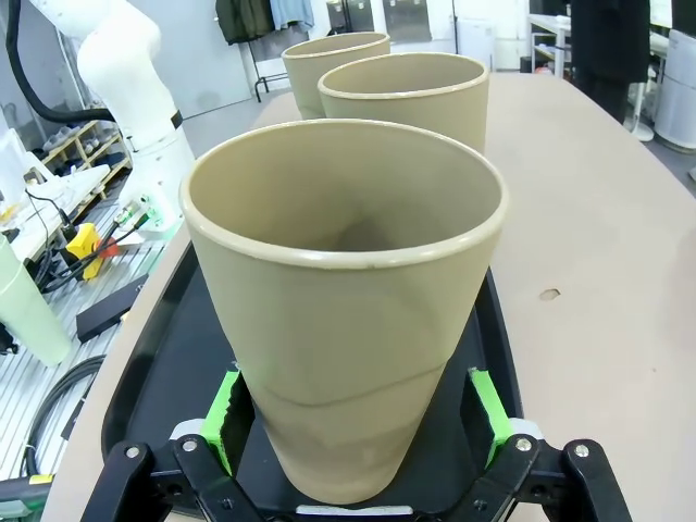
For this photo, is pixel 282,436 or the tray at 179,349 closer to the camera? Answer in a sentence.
Between pixel 282,436 and the tray at 179,349, the one that comes first in depth is pixel 282,436.
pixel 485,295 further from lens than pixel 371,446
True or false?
true
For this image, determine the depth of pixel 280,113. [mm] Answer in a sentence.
Measured from the camera, pixel 280,113 is 639 millimeters away.
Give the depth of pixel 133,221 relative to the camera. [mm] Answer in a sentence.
Seen from the camera, pixel 133,221 lies at a depth of 641 millimeters.
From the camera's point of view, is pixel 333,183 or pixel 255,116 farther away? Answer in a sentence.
From the camera's viewpoint, the farther of pixel 255,116 and pixel 333,183 is pixel 255,116.
